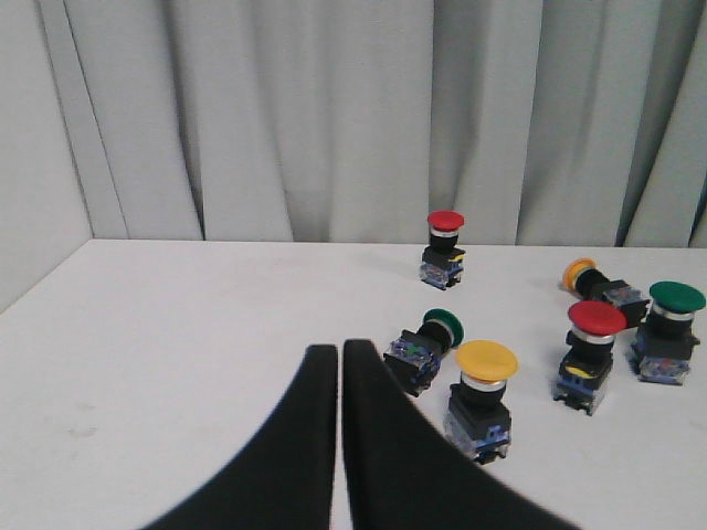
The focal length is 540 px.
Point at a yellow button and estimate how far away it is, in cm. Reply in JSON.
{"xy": [482, 359], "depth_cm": 34.0}
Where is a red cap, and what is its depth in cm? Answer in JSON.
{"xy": [594, 317], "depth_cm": 38.8}
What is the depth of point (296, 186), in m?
0.672
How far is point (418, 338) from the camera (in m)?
0.435
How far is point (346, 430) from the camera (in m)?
0.102
